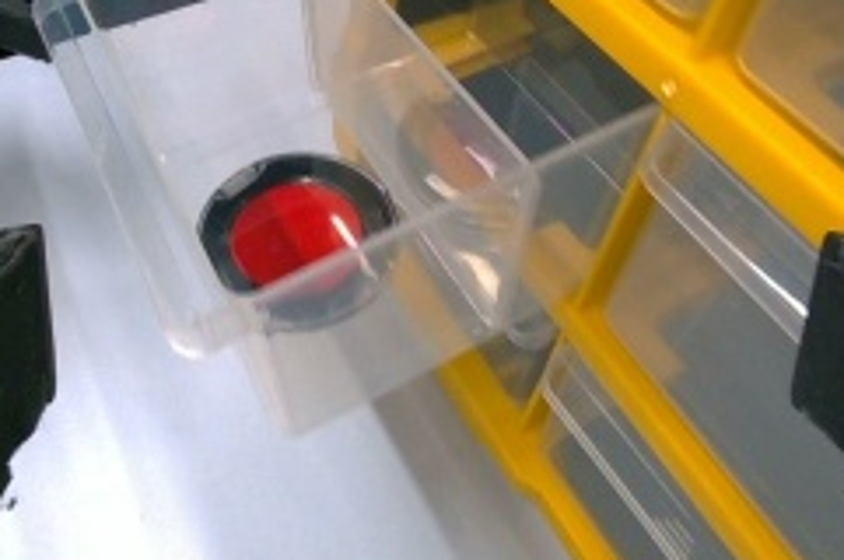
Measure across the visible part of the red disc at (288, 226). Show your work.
True size ≈ 3.9 cm
Edge pixels: (231, 252), (347, 201)
Size in the image = √((347 - 231)² + (252 - 201)²) = 127 px
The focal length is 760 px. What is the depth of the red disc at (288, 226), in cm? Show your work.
Distance = focal length × true size / size in the image = 760 × 3.9 / 127 = 23.3 cm
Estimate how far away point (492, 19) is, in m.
0.273
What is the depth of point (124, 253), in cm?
37.8
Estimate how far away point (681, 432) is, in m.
0.202
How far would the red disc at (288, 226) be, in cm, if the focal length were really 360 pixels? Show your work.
Distance = focal length × true size / size in the image = 360 × 3.9 / 127 = 11.1 cm
